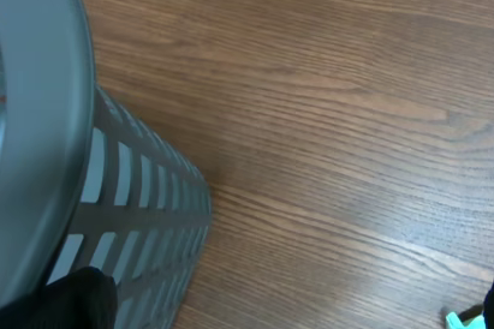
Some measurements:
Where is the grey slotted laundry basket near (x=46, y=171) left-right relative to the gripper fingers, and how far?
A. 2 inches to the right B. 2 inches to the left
B

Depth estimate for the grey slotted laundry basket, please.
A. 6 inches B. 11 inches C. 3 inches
C

